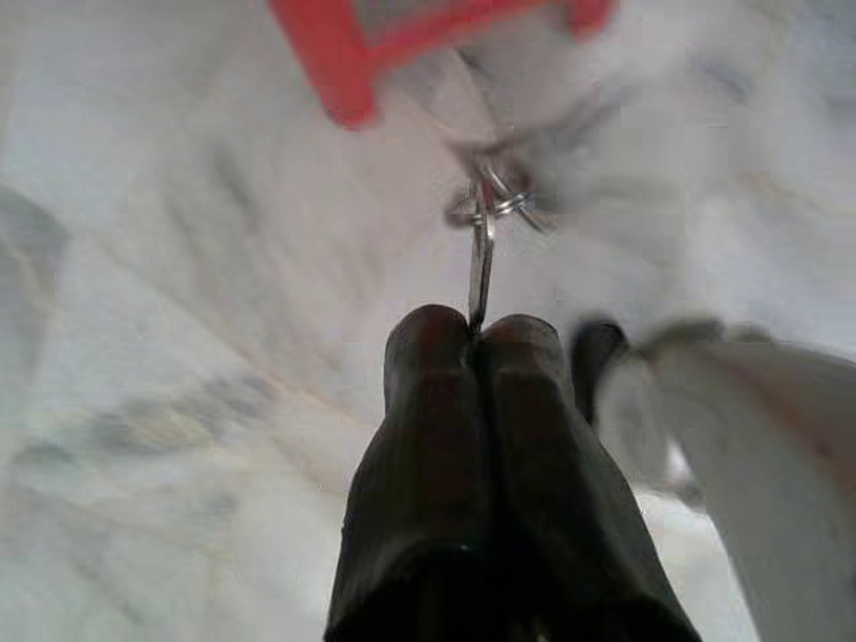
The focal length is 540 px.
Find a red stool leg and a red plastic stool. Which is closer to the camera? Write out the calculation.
Red stool leg: at (323, 27), depth ≈ 40.5 cm
Red plastic stool: at (343, 63), depth ≈ 46.3 cm
Compare the depths: 40.5 < 46.3
Closer to the camera: red stool leg
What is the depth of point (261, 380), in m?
0.653
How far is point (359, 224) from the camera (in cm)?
62.5
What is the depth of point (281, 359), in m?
0.649
